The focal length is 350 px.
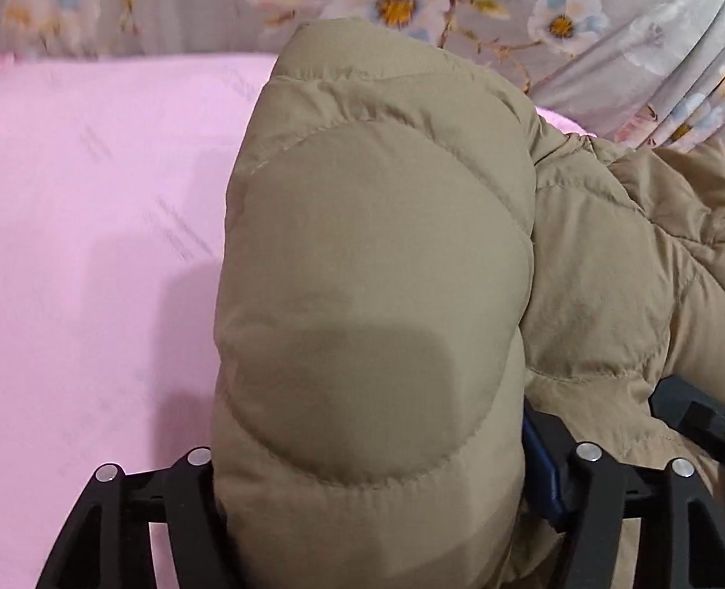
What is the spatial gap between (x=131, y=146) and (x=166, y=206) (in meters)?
0.130

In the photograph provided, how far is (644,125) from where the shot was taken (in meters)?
0.550

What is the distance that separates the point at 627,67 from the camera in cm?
45.6

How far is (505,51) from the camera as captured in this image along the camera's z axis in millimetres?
503

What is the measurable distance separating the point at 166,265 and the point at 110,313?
0.191 feet

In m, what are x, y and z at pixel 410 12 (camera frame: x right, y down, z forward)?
(0.068, -0.471, 0.445)

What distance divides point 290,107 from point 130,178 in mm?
303

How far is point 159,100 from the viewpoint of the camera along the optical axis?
0.363 metres

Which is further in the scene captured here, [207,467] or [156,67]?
[156,67]

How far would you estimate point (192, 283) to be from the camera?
0.236 metres

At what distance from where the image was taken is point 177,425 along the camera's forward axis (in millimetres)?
170

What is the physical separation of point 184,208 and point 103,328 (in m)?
0.133

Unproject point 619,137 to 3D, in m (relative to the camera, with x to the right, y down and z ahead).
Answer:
(0.603, -0.378, 0.610)

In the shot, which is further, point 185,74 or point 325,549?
point 185,74

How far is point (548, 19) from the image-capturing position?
1.387 ft

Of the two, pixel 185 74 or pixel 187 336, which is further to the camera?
pixel 185 74

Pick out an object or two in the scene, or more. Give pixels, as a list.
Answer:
- tan quilted puffer jacket [381, 291]
- grey floral curtain [591, 4]

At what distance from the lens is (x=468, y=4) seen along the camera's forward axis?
16.72 inches
